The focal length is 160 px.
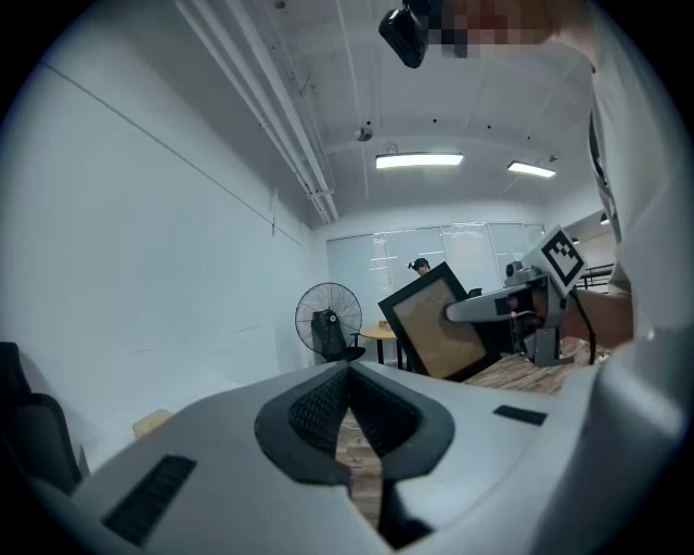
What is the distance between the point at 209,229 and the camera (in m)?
0.88

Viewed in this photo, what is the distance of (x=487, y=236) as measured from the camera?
2.67 metres

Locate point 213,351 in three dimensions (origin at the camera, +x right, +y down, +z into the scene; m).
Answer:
(-0.827, 0.452, 0.796)

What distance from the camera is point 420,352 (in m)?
0.21

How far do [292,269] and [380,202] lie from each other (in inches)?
84.62

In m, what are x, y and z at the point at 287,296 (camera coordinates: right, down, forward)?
(-0.719, 0.216, 1.923)

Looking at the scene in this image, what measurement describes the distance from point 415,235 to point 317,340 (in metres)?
2.48

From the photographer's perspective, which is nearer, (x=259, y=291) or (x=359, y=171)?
(x=259, y=291)

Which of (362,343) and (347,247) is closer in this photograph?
(362,343)

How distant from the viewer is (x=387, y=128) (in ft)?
6.58

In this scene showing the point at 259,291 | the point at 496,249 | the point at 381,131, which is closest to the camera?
the point at 259,291

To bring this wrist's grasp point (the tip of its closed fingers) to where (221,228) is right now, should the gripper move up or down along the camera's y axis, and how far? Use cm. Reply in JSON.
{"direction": "up", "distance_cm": 42.1}

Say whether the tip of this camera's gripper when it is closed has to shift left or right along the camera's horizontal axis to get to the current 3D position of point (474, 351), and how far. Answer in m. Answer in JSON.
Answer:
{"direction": "right", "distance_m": 0.173}

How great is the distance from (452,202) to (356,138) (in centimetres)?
251.1

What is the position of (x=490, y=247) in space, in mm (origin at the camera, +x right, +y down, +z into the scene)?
(2887, -628, 2637)

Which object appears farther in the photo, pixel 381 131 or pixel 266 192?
pixel 381 131

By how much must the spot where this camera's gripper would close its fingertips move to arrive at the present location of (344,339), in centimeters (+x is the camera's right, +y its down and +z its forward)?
(-3.6, 62.5, 163.9)

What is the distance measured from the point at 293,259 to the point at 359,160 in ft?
7.12

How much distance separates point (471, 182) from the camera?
2.81 metres

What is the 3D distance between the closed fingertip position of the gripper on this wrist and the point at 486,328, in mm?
201

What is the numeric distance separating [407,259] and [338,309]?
1728mm

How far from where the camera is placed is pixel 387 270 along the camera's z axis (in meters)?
2.87

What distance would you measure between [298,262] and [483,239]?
3504 mm

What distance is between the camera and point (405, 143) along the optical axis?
216.5 centimetres

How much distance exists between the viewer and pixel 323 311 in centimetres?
178.8

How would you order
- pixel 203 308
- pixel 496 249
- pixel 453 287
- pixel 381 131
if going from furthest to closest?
pixel 496 249 > pixel 381 131 > pixel 203 308 > pixel 453 287

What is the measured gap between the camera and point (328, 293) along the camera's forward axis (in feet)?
5.93
